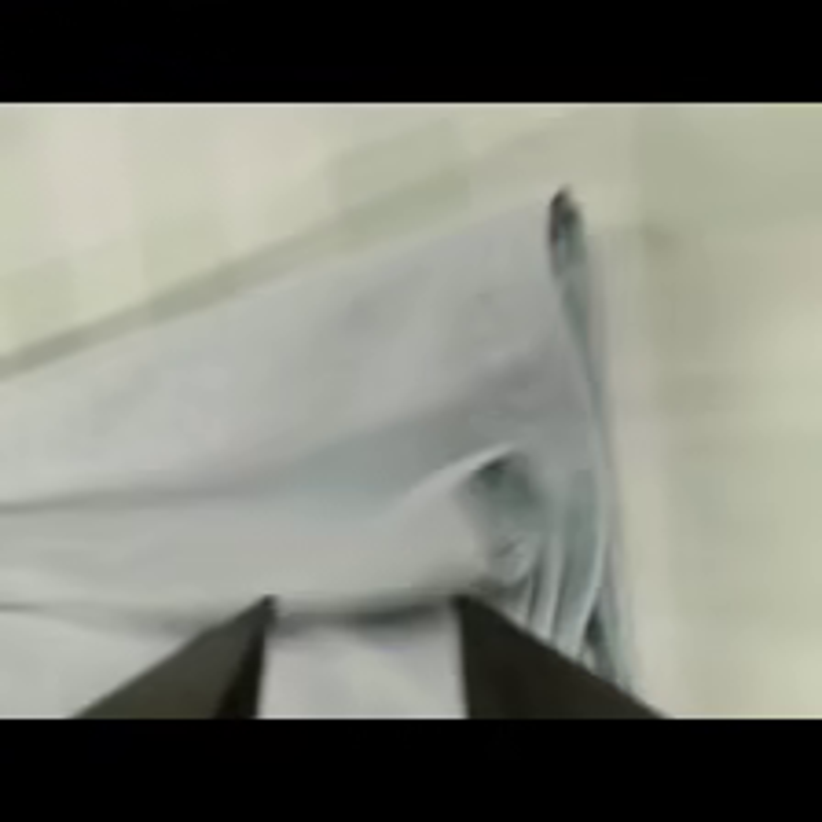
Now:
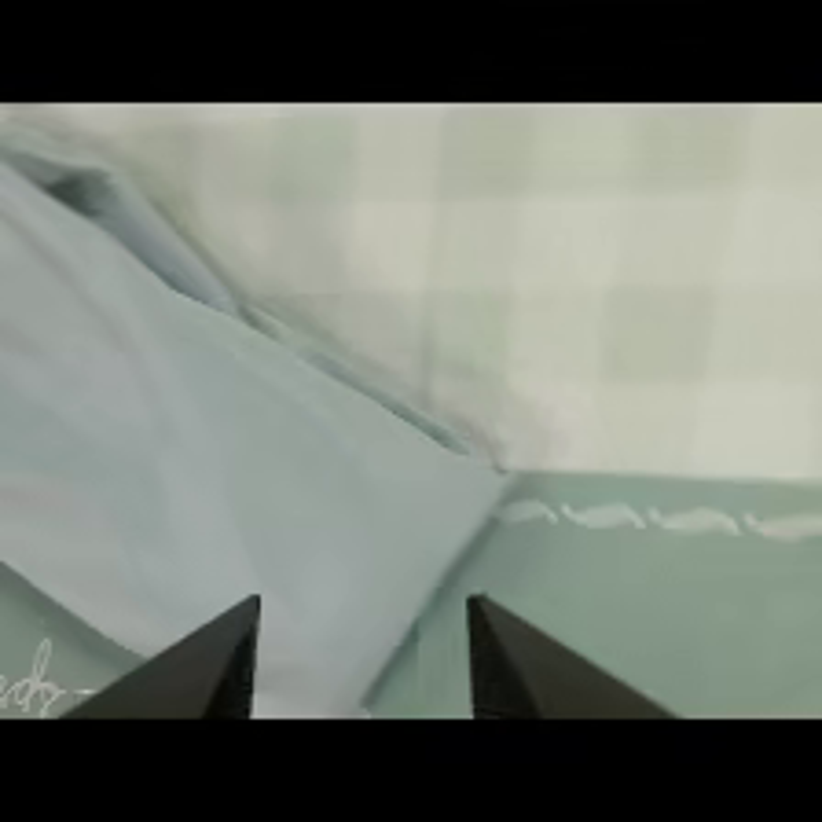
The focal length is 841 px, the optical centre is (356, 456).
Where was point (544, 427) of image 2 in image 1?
out of view
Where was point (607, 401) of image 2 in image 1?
out of view
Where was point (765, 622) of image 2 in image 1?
out of view
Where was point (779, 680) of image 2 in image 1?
out of view
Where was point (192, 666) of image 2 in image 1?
on the gripper
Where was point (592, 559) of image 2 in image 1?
out of view
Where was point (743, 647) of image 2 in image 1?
out of view
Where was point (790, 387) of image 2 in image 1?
out of view
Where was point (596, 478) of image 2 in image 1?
out of view
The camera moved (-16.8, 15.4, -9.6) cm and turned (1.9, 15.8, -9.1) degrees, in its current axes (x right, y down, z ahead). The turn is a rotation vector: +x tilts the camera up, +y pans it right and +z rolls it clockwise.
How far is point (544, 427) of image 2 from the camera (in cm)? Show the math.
In image 1: out of view, so can't triangulate
Estimated depth ≈ 36.2 cm
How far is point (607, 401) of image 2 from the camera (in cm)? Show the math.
In image 1: out of view, so can't triangulate
Estimated depth ≈ 35.1 cm
